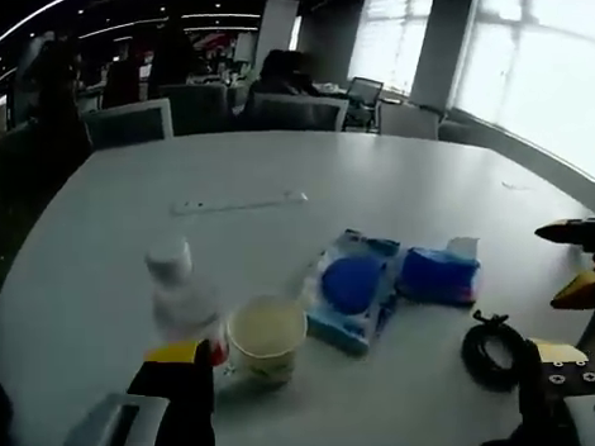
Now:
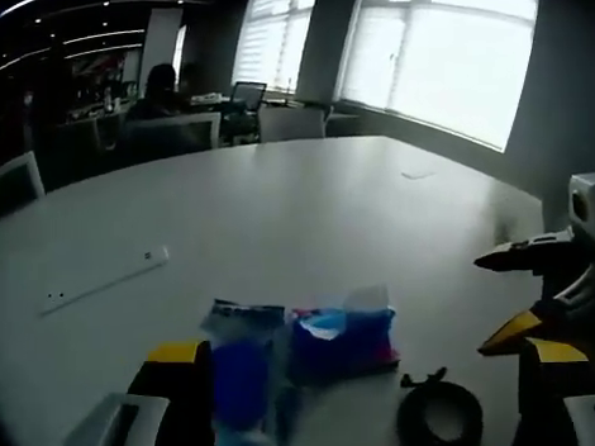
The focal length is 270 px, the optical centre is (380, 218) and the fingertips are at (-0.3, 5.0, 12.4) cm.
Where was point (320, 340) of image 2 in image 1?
[428, 260]
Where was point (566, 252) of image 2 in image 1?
out of view
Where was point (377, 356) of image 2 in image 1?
[460, 293]
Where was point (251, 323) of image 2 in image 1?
[373, 248]
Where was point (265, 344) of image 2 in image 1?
[381, 264]
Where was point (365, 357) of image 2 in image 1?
[451, 290]
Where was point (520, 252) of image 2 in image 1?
[575, 228]
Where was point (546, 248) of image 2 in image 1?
out of view
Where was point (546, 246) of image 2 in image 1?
out of view
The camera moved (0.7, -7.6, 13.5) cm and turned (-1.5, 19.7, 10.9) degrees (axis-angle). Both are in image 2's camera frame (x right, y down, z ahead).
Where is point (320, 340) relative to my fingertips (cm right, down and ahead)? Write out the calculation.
In image 1: (428, 260)
Lens distortion: too large to triangulate
Depth by eye ≈ 28.3 cm
Right of the camera ≈ -6.9 cm
Down from the camera ≈ 14.0 cm
Offset = (right, down, depth) - fingertips = (-6.9, 14.0, 28.3) - (-0.3, 5.0, 12.4) = (-6.6, 9.0, 15.9) cm
Between the fingers? no
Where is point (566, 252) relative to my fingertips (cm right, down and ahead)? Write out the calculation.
In image 1: out of view, so can't triangulate
Depth by eye ≈ 22.2 cm
Right of the camera ≈ 18.7 cm
Down from the camera ≈ 3.5 cm
Offset = (right, down, depth) - fingertips = (18.7, 3.5, 22.2) - (-0.3, 5.0, 12.4) = (19.0, -1.5, 9.8) cm
Between the fingers? no
